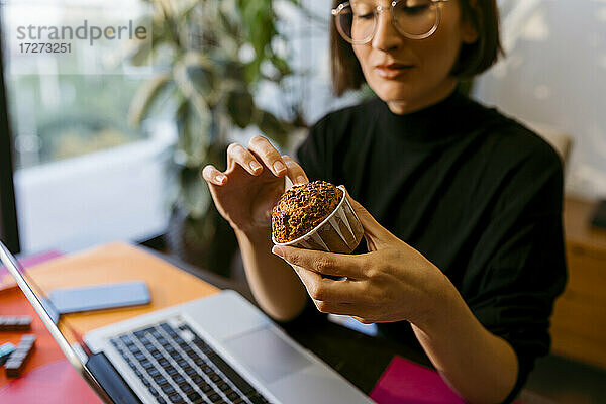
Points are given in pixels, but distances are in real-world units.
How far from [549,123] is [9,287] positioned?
7.48 feet

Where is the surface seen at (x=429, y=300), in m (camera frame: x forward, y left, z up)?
(0.65, -0.15, -0.11)

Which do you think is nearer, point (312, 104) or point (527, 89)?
point (527, 89)

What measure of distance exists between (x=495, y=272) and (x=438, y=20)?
1.40 feet

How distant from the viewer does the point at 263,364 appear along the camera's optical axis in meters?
0.86

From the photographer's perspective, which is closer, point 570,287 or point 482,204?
point 482,204

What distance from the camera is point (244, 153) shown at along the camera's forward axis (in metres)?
0.79

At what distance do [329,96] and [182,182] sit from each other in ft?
3.21

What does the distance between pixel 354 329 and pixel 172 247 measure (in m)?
1.76

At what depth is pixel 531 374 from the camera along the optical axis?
2.14m

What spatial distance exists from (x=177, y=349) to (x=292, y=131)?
70.2 inches

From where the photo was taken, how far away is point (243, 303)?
1059mm

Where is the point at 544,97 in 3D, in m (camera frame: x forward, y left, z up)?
(2.43, -1.05, 0.45)

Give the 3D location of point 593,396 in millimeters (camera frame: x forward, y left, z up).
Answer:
(2027, -1051, -704)

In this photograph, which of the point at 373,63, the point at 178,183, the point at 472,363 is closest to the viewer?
the point at 472,363

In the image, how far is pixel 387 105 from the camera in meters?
1.14

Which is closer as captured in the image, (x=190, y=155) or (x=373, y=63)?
(x=373, y=63)

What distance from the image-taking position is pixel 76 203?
3.03 m

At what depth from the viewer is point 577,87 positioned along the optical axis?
2.35 meters

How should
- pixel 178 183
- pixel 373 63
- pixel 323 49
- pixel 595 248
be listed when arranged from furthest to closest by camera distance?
pixel 323 49 > pixel 178 183 > pixel 595 248 > pixel 373 63

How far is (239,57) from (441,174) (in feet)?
5.28

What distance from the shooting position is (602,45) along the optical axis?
226 cm

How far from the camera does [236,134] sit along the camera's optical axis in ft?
9.07
